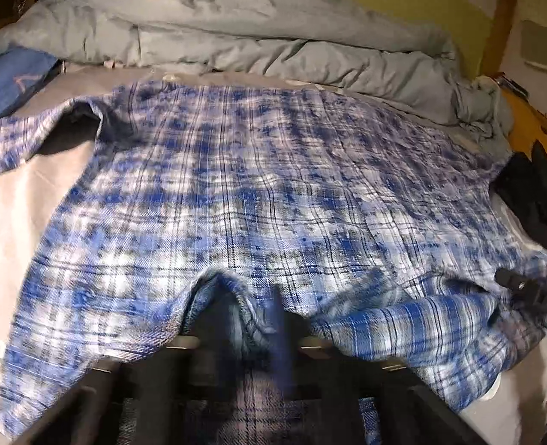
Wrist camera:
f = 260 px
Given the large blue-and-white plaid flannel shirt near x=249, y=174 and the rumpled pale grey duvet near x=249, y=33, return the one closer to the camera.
The large blue-and-white plaid flannel shirt is the nearer one.
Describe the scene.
A blue-and-white plaid cloth lies spread over a pale surface that looks like a bed. A rumpled grey cover is bunched up along the far side, and dark gripper fingers reach in from the bottom of the view.
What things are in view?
Plaid cloth, grey bedding, a blue item at the left edge, dark items at the right, gripper fingers.
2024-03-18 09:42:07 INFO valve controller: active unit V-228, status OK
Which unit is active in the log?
The active unit is V-228.
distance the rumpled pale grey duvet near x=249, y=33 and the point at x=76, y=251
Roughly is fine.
About 547 mm, straight-line.
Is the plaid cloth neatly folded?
No, it is spread out loosely, with its near edge bunched up.
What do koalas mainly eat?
Koalas mainly eat eucalyptus leaves.
